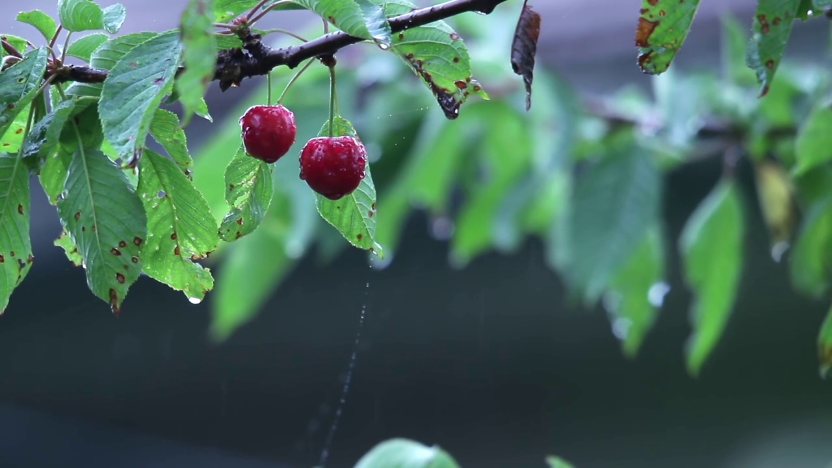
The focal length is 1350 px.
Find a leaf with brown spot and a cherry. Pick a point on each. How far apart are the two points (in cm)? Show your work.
Leaf with brown spot: at (175, 227), depth ≈ 41.3 cm
Cherry: at (333, 165), depth ≈ 42.0 cm
Gap across the image ≈ 5.2 cm
Depth gap = 42.0 - 41.3 = 0.7 cm
Total distance = sqrt(gap across the image^2 + depth gap^2) = sqrt(5.2^2 + 0.7^2) = 5.2 cm
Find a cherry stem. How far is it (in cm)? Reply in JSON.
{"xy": [332, 100], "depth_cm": 43.2}
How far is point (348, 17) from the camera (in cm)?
37.3
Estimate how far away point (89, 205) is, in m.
0.393
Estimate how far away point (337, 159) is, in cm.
42.1
